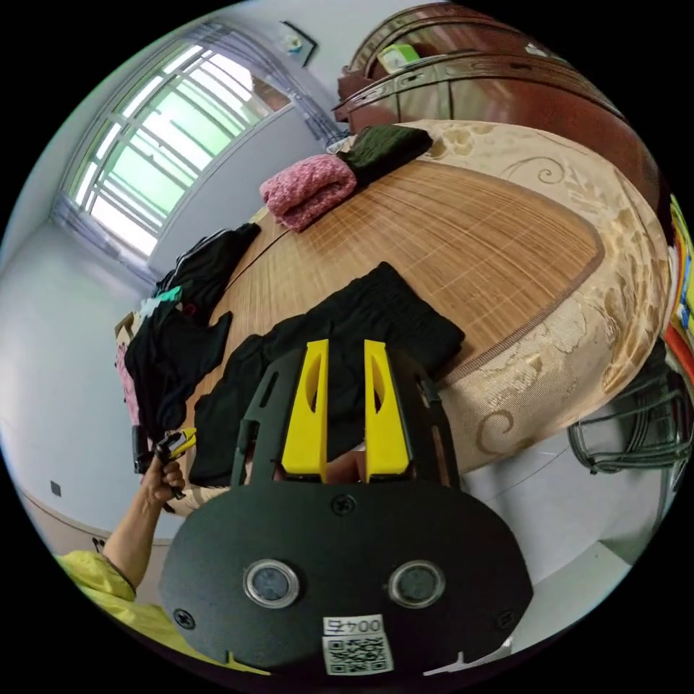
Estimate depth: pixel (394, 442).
6.7 centimeters

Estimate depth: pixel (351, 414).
20.3 centimeters

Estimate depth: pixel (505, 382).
16.0 centimeters

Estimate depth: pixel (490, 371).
17.2 centimeters

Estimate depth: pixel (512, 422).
15.5 centimeters

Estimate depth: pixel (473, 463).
17.7 centimeters

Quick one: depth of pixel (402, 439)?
6.7 centimeters

